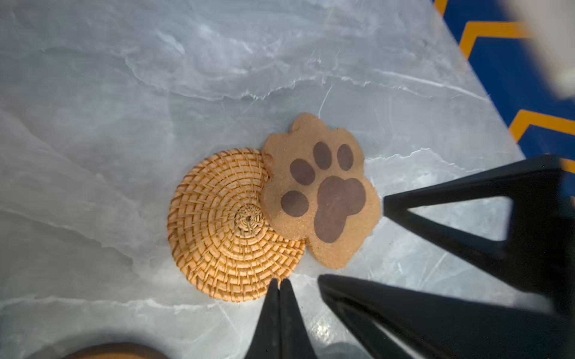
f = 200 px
- the spot at <287, 119>/the spot at <212, 334> closer to camera: spot at <212, 334>
- depth order the spot at <120, 190> vs the spot at <258, 324> - farther: spot at <120, 190>
- measured depth of the spot at <255, 315> (inches): 6
- farther item, the spot at <444, 76> vs the spot at <74, 332>: spot at <444, 76>
- 3D dist the spot at <444, 76> to the spot at <258, 324> (inches): 15
